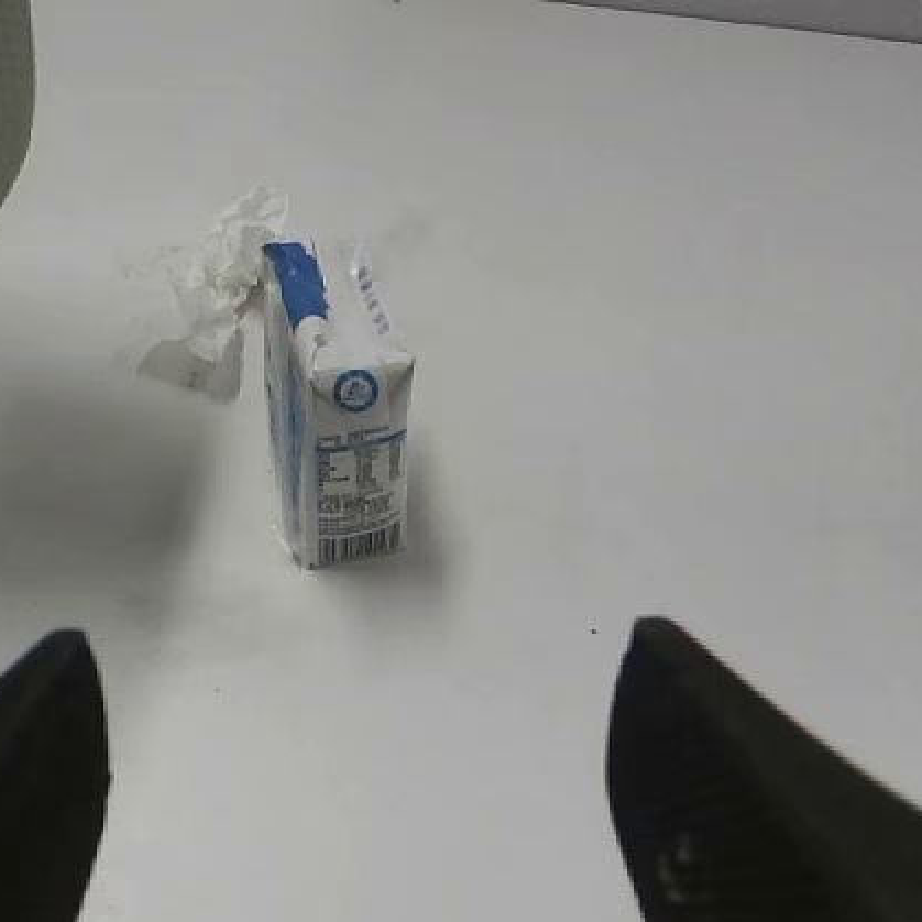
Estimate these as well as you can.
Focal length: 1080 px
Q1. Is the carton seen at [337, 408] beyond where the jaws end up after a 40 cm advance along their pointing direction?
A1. Nope

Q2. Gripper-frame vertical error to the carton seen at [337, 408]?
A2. Down by 3.8 cm

